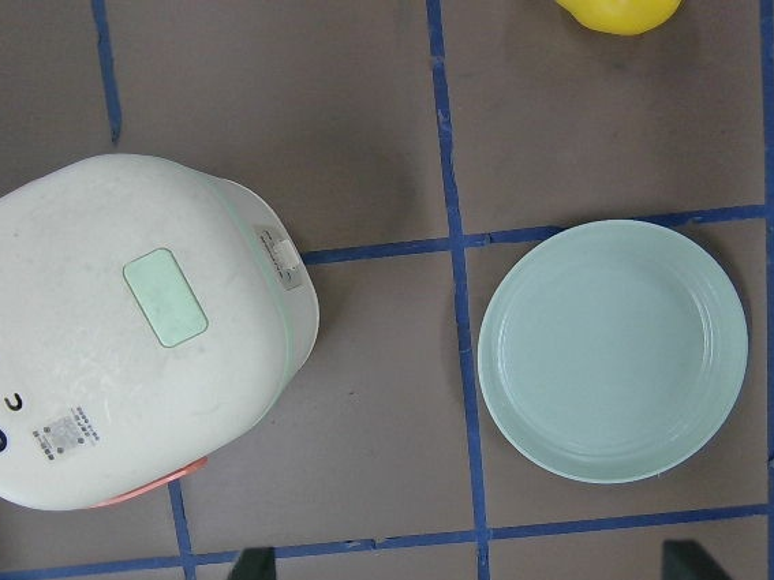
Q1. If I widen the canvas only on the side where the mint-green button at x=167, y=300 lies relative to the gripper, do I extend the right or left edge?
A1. Left

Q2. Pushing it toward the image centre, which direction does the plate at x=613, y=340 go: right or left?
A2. Left

